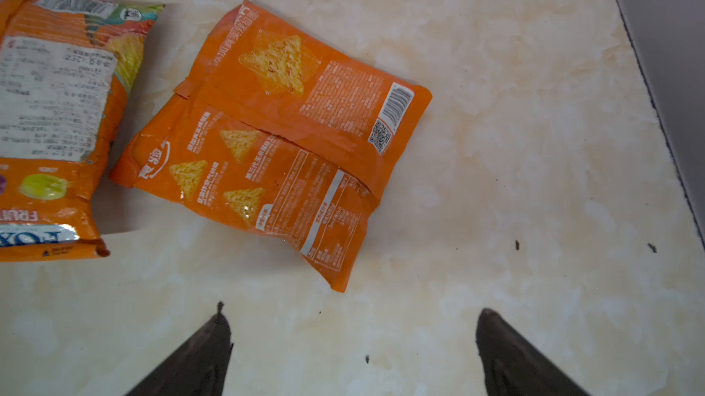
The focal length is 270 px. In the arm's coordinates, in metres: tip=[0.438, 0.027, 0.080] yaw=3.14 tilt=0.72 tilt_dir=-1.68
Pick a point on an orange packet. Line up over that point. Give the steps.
Orange packet: pixel (271, 143)
Going straight down, the gripper lands at: (338, 294)
Error right in the picture ≈ -0.039 m
Error up in the picture ≈ 0.077 m
Picture right, in the arm's axes = (cos(yaw), sin(yaw)) = (cos(3.14), sin(3.14)) = (-1.000, 0.002)
Picture up, in the arm's axes = (-sin(yaw), cos(yaw)) = (-0.002, -1.000)
Move = error right × picture right + error up × picture up = -0.039 × (-1.000, 0.002) + 0.077 × (-0.002, -1.000) = (0.039, -0.077) m
Target = tip + move = (0.438, 0.027) + (0.039, -0.077) = (0.477, -0.050) m
Length of the move = √(0.039² + (-0.077)²) = 0.086 m
Lined up to begin with (within 0.02 m)? 0.086 ≥ 0.02, so no
